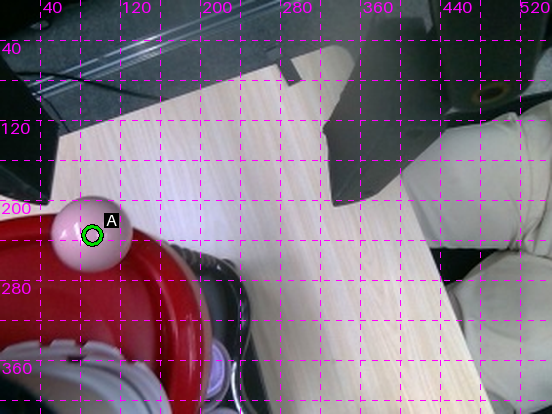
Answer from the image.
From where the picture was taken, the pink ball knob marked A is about 14.6 cm away.
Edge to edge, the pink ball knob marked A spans 3.0 cm.
